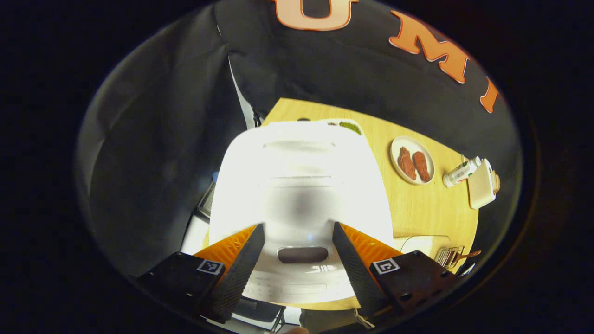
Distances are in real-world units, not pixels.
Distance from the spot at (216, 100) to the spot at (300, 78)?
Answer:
44.0 cm
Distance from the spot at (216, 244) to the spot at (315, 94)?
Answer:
70.4 cm
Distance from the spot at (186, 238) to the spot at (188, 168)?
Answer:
56.7 cm
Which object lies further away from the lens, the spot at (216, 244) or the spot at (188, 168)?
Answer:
The spot at (188, 168)
